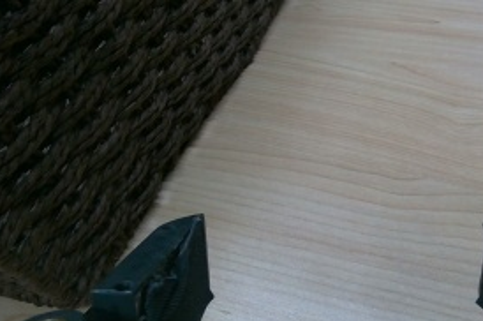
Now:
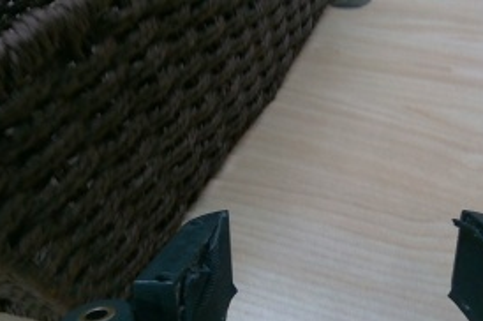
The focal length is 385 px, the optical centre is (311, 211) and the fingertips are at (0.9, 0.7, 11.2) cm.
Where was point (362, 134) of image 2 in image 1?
[345, 94]
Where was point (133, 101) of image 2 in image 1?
[87, 59]
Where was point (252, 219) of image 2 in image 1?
[231, 185]
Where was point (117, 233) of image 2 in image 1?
[84, 203]
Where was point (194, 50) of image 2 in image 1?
[155, 4]
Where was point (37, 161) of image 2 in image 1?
out of view
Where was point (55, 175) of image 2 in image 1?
[2, 140]
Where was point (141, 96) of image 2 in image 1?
[97, 54]
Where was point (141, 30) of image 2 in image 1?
out of view
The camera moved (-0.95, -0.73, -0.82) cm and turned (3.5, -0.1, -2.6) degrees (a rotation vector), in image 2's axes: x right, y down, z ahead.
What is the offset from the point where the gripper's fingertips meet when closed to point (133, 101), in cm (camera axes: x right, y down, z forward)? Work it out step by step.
Same point in image 1: (87, 59)
Lens distortion: small
With the camera's turn undone = (87, 59) rotated by (-3.5, 0.1, 2.6) degrees = (99, 76)
Shift in x = 99 - 133 = -34 px
Pixels from centre = 99 - 311 = -212 px
Depth = (focal length × move right - pixels from centre × move ahead) / shift = (385 × (-0.95) - (-212) × (-0.82)) / (-34) = (-365.75 - 173.84) / (-34) = -539.59 / (-34) = 15.9 cm
Right of the camera = (x - centre x) × depth / focal length = (133 - 311) × 15.9 / 385 = -7.4 cm
Down from the camera = (y - centre y) × depth / focal length = (101 - 211) × 15.9 / 385 = -4.5 cm
Offset = (right, down, depth) - fingertips = (-7.4, -4.5, 15.9) - (0.9, 0.7, 11.2) = (-8.3, -5.2, 4.7) cm
Between the fingers? no
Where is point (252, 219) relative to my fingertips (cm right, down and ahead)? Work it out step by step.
Same point in image 1: (231, 185)
Lens distortion: small, but the parallax is too slight for a reliable depth
Depth by eye ≈ 21.9 cm
Right of the camera = (x - centre x) × depth / focal length = (252 - 311) × 21.9 / 385 = -3.4 cm
Down from the camera = (y - centre y) × depth / focal length = (219 - 211) × 21.9 / 385 = 0.5 cm
Offset = (right, down, depth) - fingertips = (-3.4, 0.5, 21.9) - (0.9, 0.7, 11.2) = (-4.3, -0.2, 10.7) cm
Between the fingers? no
